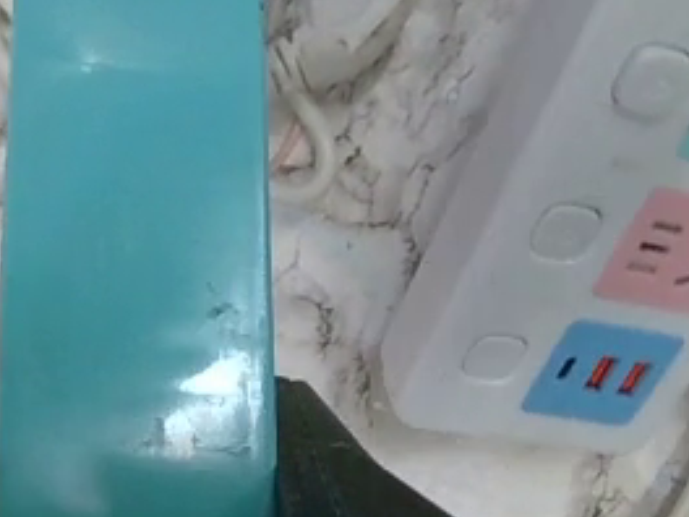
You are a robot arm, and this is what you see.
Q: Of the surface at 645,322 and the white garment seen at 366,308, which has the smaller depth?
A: I can't find the white garment in this picture.
